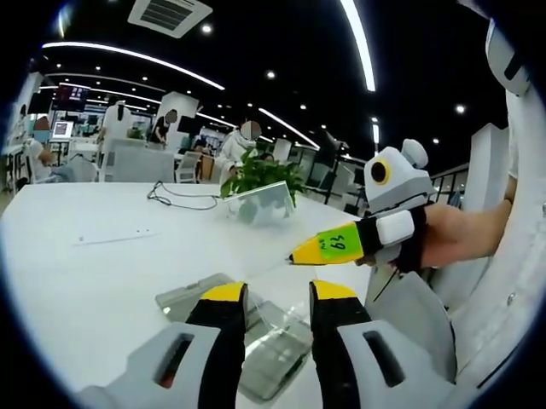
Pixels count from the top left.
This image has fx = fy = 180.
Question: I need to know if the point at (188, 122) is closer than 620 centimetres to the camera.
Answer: yes

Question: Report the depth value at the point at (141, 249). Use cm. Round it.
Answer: About 35 centimetres from the camera.

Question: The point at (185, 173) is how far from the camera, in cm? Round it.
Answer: That's 268 centimetres.

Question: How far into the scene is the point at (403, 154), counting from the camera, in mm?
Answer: It's 161 millimetres away.

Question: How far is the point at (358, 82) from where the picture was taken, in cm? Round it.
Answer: Estimated at 251 centimetres.

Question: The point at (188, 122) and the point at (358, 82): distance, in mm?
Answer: About 3528 millimetres.

